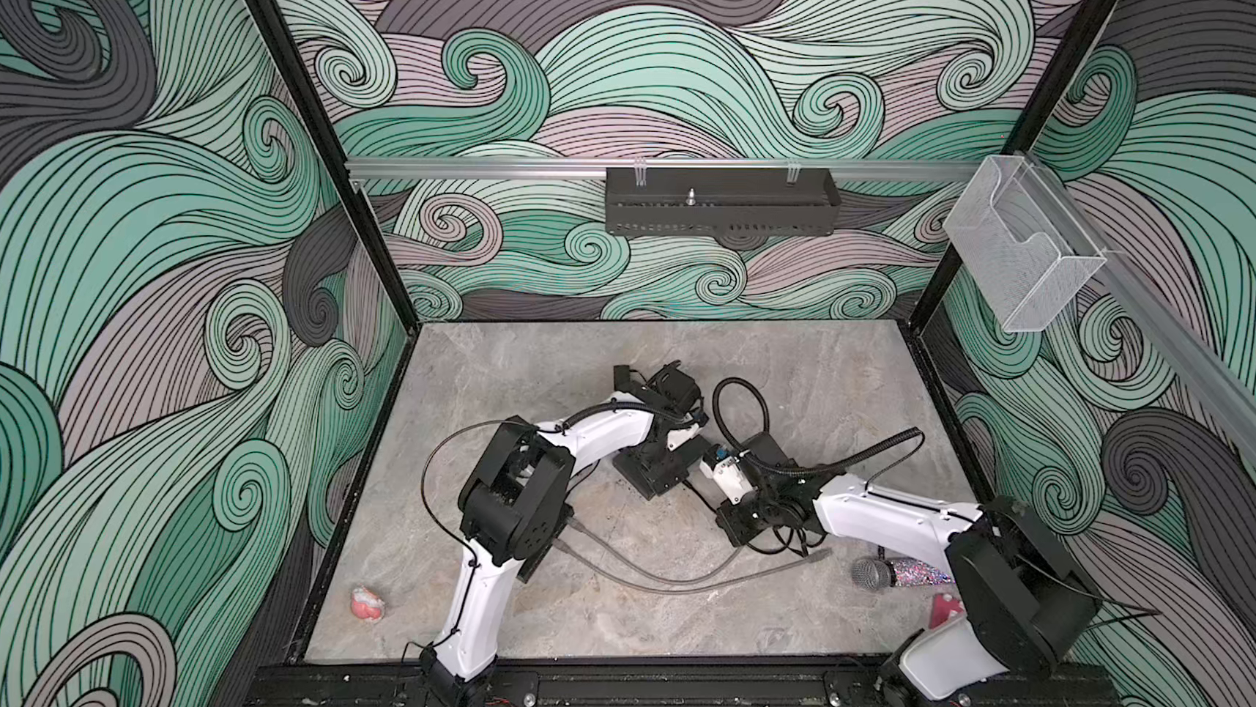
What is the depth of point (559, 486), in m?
0.547
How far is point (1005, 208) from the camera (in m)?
0.975
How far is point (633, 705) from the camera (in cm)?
75.8
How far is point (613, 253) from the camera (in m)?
1.161
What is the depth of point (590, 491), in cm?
96.7
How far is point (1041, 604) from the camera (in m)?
0.448
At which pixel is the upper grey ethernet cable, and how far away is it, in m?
(623, 557), 0.886 m
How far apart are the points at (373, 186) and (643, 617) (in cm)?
92.2
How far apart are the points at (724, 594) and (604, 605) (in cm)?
19.2
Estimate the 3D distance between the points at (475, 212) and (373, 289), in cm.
28.2
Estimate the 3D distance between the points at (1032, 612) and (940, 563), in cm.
7.7
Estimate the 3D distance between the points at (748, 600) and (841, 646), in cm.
14.8
